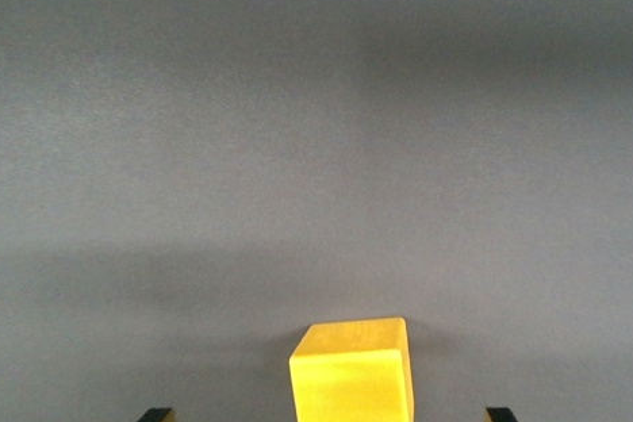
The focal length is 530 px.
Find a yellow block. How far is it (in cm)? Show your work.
Location: (350, 388)
Endpoints: (292, 396), (411, 387)
Apparent size = sqrt((411 - 292)**2 + (396 - 387)**2) = 119 px
True size ~ 5.0 cm
Depth = focal length * true size / apparent size = 530 * 5.0 / 119 = 22.3 cm
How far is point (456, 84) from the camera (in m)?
0.253
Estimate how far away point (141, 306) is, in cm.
26.6
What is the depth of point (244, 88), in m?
0.253
